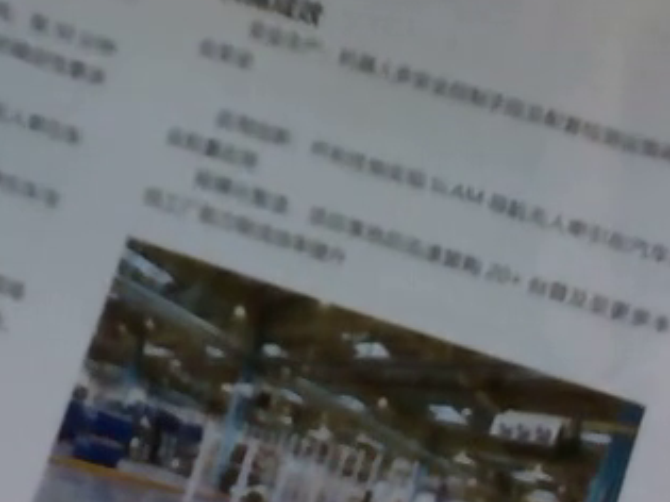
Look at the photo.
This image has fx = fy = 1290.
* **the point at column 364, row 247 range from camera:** 19.8 cm
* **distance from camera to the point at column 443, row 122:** 20.1 cm
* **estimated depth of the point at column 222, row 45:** 20.2 cm
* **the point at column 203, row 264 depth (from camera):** 19.7 cm
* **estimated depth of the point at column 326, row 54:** 20.2 cm
